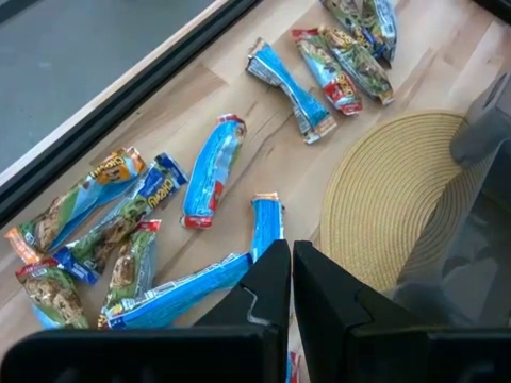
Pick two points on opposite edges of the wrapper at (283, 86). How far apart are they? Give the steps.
Actual size: about 13.5 cm
Edges: (252, 47), (323, 135)
Size in pixels = sqrt((323 - 252)^2 + (135 - 47)^2) = 113 px
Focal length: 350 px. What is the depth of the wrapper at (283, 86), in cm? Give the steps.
Distance = focal length * actual size / size in pixels = 350 * 13.5 / 113 = 41.8 cm
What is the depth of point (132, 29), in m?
1.413
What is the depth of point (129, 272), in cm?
28.6
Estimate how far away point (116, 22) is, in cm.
141.3
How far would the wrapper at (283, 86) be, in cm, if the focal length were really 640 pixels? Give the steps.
Distance = focal length * actual size / size in pixels = 640 * 13.5 / 113 = 76.5 cm
